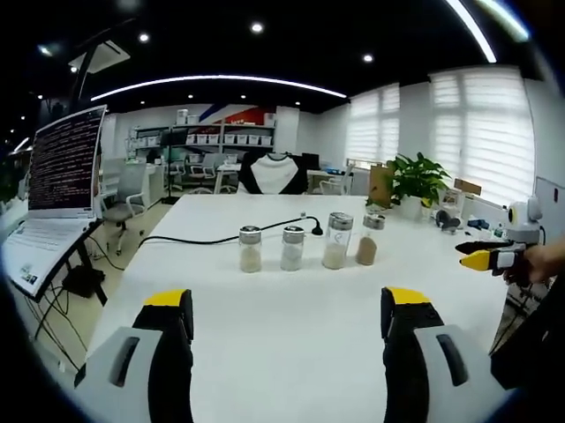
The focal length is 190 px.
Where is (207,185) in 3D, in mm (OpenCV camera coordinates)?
(-1980, -592, 4212)

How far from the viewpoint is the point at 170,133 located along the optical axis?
287.5 centimetres

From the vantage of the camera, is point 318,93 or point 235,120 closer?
point 318,93

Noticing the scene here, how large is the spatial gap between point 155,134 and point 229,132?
2.245 m

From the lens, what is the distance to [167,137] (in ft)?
9.544

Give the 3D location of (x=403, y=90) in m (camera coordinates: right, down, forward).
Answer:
(2.094, -2.177, 2.367)

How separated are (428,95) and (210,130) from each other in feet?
17.140

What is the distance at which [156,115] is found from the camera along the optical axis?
12.653 feet

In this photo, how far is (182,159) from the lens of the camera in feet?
13.312

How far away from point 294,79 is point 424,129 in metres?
3.026

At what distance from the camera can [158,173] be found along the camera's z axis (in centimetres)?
301.8

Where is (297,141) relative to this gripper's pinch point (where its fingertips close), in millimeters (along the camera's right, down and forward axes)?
(278, -2132, 5265)

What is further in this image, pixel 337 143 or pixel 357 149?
pixel 337 143

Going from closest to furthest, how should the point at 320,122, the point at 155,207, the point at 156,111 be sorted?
1. the point at 155,207
2. the point at 156,111
3. the point at 320,122

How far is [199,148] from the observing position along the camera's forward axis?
4.571 metres

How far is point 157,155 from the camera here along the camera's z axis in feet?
13.131

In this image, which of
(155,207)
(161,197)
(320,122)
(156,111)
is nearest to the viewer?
(155,207)

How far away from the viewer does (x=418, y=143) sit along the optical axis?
2.346 metres

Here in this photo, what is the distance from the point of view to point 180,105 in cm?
412.9

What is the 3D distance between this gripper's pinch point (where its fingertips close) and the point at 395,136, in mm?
3599

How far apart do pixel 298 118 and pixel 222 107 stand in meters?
2.351

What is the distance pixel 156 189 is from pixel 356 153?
439.1 cm

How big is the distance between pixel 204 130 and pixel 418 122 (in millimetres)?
5127

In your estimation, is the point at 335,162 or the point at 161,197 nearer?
the point at 161,197

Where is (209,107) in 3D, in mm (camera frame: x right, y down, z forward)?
(-2365, -3067, 4562)

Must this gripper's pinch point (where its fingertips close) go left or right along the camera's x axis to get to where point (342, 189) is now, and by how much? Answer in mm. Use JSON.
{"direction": "right", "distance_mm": 831}
